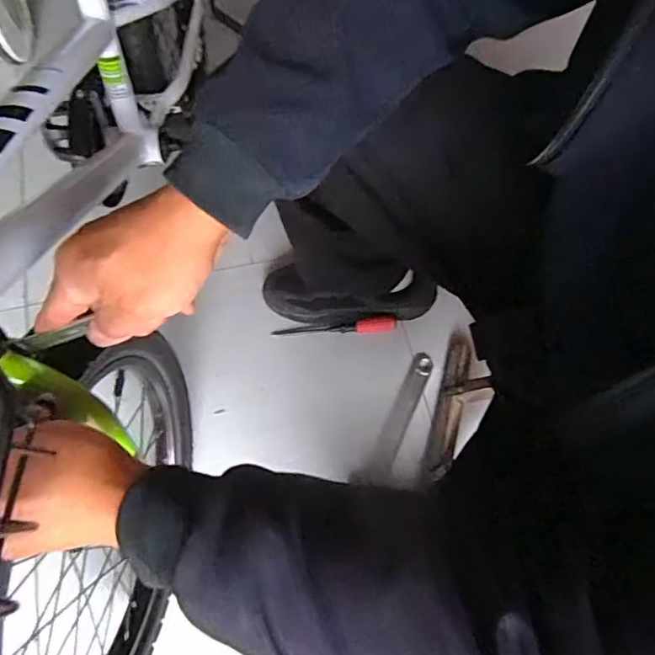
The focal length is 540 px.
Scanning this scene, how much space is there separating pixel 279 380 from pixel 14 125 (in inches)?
21.74

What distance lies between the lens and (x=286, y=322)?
88.3 centimetres

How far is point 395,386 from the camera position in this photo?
0.86 metres

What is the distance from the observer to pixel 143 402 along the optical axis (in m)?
0.66

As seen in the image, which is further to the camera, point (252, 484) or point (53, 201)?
point (53, 201)

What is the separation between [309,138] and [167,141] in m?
0.43

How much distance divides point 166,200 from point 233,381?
21.82 inches

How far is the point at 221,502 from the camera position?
0.30 metres

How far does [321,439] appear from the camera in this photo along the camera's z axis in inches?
32.65

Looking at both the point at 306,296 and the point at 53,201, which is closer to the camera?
the point at 53,201

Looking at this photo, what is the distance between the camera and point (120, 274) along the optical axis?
1.026ft

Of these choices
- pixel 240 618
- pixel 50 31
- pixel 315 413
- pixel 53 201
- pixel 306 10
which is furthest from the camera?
pixel 50 31

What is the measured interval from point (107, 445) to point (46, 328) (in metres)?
0.11

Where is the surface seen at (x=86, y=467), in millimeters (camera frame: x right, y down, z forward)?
(-135, 79, 301)

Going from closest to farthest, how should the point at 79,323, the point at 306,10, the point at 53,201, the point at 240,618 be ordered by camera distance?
1. the point at 240,618
2. the point at 306,10
3. the point at 79,323
4. the point at 53,201

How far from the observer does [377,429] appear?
836 millimetres

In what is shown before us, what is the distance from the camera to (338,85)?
1.001 ft

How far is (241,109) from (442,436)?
0.63m

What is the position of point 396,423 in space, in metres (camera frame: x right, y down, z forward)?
(0.107, 0.149, 0.838)

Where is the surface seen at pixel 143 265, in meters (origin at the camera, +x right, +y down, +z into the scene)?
(-0.108, -0.036, 0.314)

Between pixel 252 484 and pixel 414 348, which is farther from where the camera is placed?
pixel 414 348

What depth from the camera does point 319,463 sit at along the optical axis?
81.0cm

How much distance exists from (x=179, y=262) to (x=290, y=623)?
0.20 m
